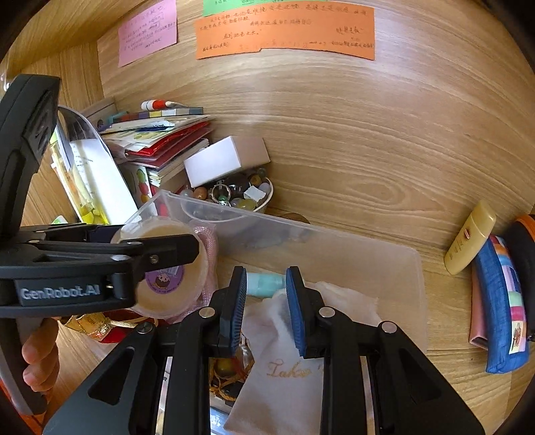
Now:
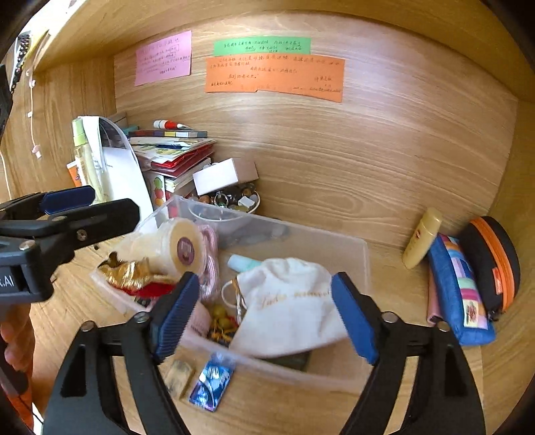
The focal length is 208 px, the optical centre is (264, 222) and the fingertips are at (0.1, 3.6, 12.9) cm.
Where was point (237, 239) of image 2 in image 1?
[243, 243]
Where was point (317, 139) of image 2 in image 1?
[344, 107]
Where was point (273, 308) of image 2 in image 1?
[288, 382]
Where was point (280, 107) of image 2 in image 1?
[292, 68]
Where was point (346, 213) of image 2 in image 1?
[381, 204]
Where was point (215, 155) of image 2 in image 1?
[214, 134]
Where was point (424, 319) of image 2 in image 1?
[466, 340]
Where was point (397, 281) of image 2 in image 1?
[439, 292]
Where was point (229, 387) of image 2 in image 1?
out of view
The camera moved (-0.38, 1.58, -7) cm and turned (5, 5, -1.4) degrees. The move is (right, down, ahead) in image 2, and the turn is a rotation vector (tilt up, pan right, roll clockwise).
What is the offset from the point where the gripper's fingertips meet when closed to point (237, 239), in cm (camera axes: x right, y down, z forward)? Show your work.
Match in image 1: (243, 243)
Lens distortion: small
Corrected for the turn = (243, 243) rotated by (-5, -5, 1.4) degrees = (223, 261)
Disparity in y = 261 − 239 = 22 px
Pixels from centre = 261 − 222 = 39 px
Depth = (focal length × move down − pixels from centre × move ahead) ÷ disparity = (208 × 1.58 − 39 × (-7)) ÷ 22 = (328.64 − (-273)) ÷ 22 = 601.64 ÷ 22 = 27.3 cm
Right of the camera = (x − centre x) × depth ÷ focal length = (237 − 264) × 27.3 ÷ 208 = -3.5 cm
Down from the camera = (y − centre y) × depth ÷ focal length = (239 − 222) × 27.3 ÷ 208 = 2.2 cm
Offset = (right, down, depth) − fingertips = (-3.5, 2.2, 27.3) − (0.1, 3.6, 12.9) = (-3.6, -1.4, 14.4) cm
Between the fingers? no
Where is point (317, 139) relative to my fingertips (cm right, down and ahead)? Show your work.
Match in image 1: (344, 107)
Lens distortion: too large to triangulate
Depth ≈ 26.0 cm
Right of the camera ≈ 7.3 cm
Down from the camera ≈ -11.4 cm
Offset = (right, down, depth) − fingertips = (7.3, -11.4, 26.0) − (0.1, 3.6, 12.9) = (7.2, -15.0, 13.1) cm
Between the fingers? no
